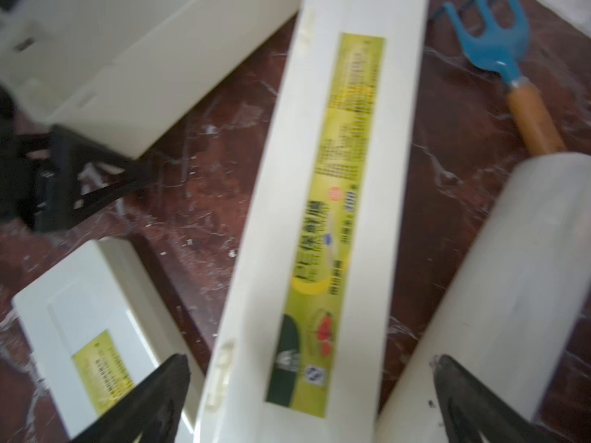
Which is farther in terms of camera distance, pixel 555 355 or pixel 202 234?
pixel 202 234

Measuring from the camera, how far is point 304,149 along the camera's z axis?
15.1 cm

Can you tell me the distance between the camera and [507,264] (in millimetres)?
164

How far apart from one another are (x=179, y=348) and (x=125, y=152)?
0.526 feet

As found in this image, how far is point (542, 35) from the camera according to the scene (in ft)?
0.828

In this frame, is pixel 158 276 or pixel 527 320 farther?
pixel 158 276

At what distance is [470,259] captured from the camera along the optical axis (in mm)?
184

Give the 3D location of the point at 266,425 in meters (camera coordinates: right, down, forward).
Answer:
(-0.014, 0.092, 0.121)

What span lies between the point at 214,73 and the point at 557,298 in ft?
1.036

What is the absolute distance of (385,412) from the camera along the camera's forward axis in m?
0.173

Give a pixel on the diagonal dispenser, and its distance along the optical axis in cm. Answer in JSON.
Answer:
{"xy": [330, 214], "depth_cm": 14.0}

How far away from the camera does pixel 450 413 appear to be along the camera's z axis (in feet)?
0.268

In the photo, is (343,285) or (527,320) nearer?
(343,285)

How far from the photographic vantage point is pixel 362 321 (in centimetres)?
12.7

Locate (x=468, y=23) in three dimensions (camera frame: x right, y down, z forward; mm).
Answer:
(191, -203, 264)

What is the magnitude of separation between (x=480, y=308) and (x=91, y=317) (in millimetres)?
282

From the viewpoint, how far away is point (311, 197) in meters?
0.144

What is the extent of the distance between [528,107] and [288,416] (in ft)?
0.981
